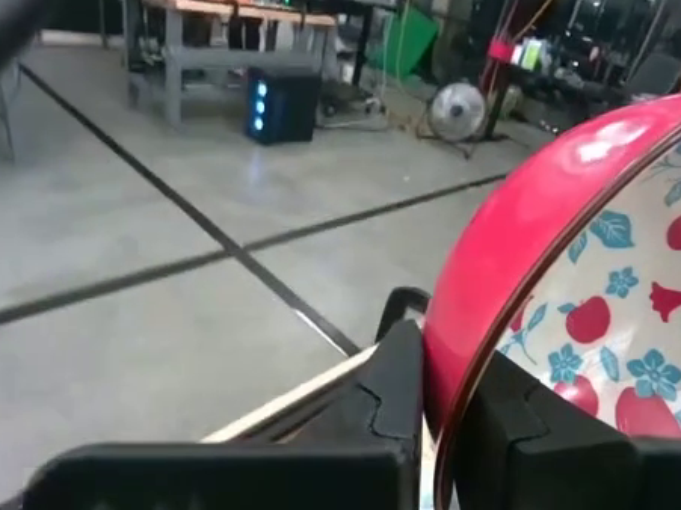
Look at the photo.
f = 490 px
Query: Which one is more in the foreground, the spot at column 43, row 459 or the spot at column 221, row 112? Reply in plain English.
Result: The spot at column 43, row 459 is nearer the lens.
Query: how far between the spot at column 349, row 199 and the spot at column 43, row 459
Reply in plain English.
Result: About 1.99 metres, straight-line.
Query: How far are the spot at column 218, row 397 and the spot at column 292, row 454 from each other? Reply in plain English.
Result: That's roughly 1.66 metres.
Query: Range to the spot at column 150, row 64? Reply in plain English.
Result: Roughly 3.33 metres.
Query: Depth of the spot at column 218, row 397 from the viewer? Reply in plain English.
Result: I'd estimate 1.59 metres.
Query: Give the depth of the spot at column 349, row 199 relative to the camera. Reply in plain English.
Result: Looks like 2.93 metres.
